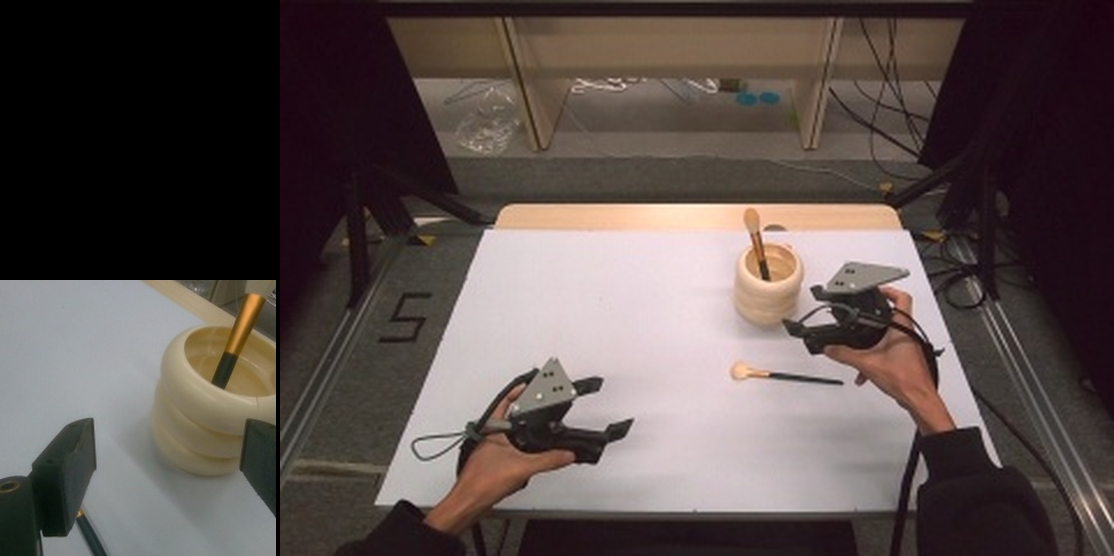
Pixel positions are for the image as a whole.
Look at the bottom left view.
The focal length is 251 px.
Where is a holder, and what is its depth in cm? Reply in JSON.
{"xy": [224, 415], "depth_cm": 16.3}
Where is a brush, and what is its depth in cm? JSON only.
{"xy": [237, 339], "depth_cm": 19.8}
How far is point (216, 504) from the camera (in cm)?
21.7
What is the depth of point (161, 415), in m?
0.210
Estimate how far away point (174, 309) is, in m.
0.405
